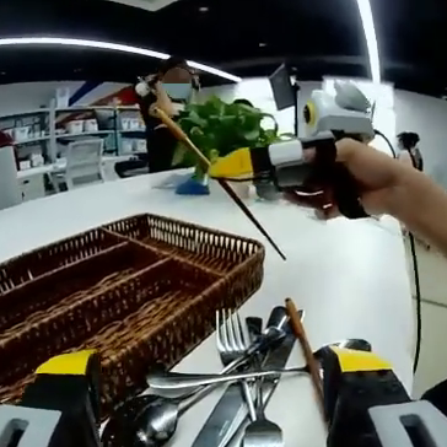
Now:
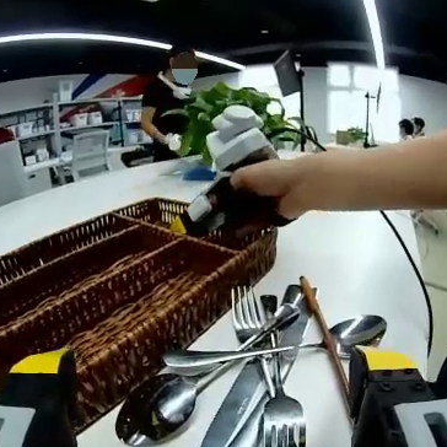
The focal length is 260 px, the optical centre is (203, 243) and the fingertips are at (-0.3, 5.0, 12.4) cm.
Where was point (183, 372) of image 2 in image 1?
[166, 394]
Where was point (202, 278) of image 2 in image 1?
[187, 299]
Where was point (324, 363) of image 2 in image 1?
[307, 387]
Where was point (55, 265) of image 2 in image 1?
[44, 280]
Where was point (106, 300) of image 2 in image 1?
[92, 318]
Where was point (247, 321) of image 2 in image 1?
[231, 343]
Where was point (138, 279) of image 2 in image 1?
[124, 297]
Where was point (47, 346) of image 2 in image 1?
[33, 363]
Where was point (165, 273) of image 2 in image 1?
[151, 292]
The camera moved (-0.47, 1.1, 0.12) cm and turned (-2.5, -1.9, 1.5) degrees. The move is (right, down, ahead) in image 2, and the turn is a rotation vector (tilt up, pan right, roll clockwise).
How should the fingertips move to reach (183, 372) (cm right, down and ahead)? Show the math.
Same point in image 1: (166, 394)
Lens distortion: too large to triangulate
Depth ≈ 18.1 cm
Right of the camera ≈ -1.5 cm
Down from the camera ≈ 9.9 cm
From the fingertips = (right, down, depth) - fingertips = (-1.5, 9.9, 18.1) - (-0.3, 5.0, 12.4) = (-1.2, 4.9, 5.7) cm
Between the fingers? no
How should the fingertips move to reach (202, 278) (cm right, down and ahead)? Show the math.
Same point in image 1: (187, 299)
Lens distortion: small
Corrected for the turn = (187, 299) rotated by (2.5, 1.9, -1.5) degrees = (197, 287)
Disparity in y = 287 - 278 = 9 px, too small to triangulate
Depth ≈ 30.5 cm
Right of the camera = (x - centre x) · depth / focal length = (202 - 203) · 30.5 / 260 = -0.1 cm
Down from the camera = (y - centre y) · depth / focal length = (278 - 243) · 30.5 / 260 = 4.1 cm
From the fingertips = (right, down, depth) - fingertips = (-0.1, 4.1, 30.5) - (-0.3, 5.0, 12.4) = (0.2, -0.9, 18.1) cm
Between the fingers? no
